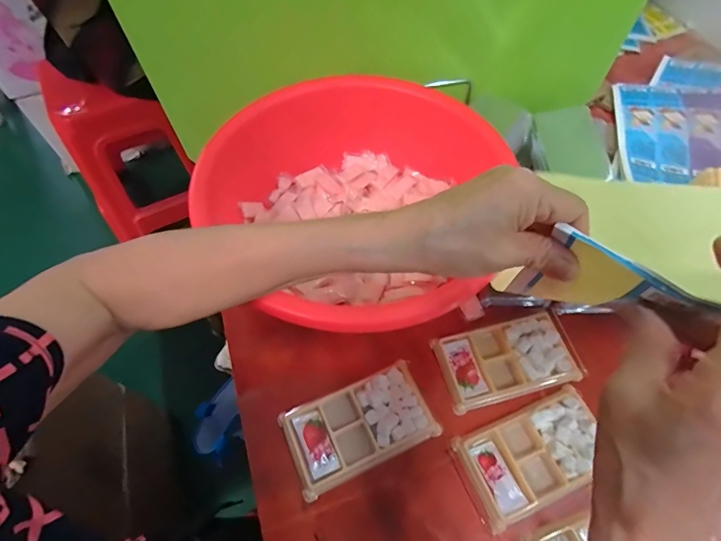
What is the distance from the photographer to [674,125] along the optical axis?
1.864 ft

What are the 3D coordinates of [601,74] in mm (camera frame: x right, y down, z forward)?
(327, -267, 544)

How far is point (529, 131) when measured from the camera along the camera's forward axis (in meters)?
0.532

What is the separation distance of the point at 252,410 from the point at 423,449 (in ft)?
0.556

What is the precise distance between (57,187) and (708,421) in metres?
2.000

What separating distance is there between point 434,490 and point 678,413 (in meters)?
0.253

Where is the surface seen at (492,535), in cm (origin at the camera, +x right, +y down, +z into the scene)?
(11.1, 22.4, 33.9)

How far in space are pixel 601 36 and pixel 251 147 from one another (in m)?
0.449

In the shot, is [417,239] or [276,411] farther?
[276,411]

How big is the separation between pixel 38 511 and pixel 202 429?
1.684 feet

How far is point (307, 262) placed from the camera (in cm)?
23.1

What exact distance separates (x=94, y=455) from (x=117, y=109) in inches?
28.30

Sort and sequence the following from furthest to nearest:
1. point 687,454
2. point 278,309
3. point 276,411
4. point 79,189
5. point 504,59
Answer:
point 79,189
point 504,59
point 276,411
point 278,309
point 687,454

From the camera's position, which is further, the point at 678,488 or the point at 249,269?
the point at 249,269

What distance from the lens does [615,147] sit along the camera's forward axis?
564 mm

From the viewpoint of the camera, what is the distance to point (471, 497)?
0.354 meters

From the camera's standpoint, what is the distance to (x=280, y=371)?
0.415m

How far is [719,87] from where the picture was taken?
59.8 cm

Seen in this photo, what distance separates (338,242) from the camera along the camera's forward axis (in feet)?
0.726

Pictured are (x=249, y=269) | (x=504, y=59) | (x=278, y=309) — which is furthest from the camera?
(x=504, y=59)

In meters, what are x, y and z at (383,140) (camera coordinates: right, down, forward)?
(0.030, -0.170, 0.524)

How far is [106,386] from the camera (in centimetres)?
67.2

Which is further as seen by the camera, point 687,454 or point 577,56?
point 577,56
